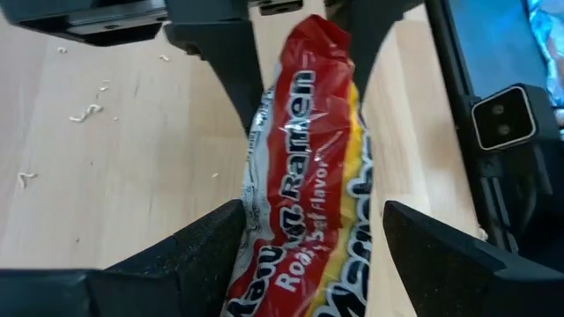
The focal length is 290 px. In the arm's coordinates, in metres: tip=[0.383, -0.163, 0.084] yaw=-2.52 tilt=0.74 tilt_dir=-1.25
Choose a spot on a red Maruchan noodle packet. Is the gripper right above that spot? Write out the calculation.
Red Maruchan noodle packet: pixel (300, 276)
Where the gripper would land: (310, 211)
Offset right in the image: about -0.010 m
Offset up in the image: about -0.023 m
Image right, in the arm's axes = (cos(yaw), sin(yaw)) = (cos(-2.52), sin(-2.52)) = (-0.813, -0.582)
Image up, in the arm's axes = (-sin(yaw), cos(yaw)) = (0.582, -0.813)
Move = offset right * image right + offset up * image up = -0.010 * (-0.813, -0.582) + (-0.023) * (0.582, -0.813) = (-0.005, 0.025) m
Goal = tip + move = (0.383, -0.163) + (-0.005, 0.025) = (0.378, -0.138) m
Distance to move = sqrt((-0.005)^2 + 0.025^2) = 0.025 m
Lined up (within 0.02 m)? 0.025 >= 0.02, so no
